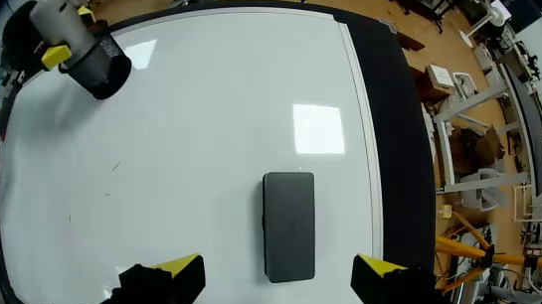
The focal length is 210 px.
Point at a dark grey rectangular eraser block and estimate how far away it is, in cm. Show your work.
Position in the image: (288, 192)
Opposite edges: (263, 227), (313, 226)
Apparent size = √((313 − 263)² + (227 − 226)²) = 50 px
Physical size ≈ 4.6 cm
Depth = focal length × physical size ÷ apparent size = 210 × 4.6 ÷ 50 = 19.3 cm
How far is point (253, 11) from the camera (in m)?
0.262
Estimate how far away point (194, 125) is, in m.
0.232
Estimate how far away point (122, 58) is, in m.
0.211
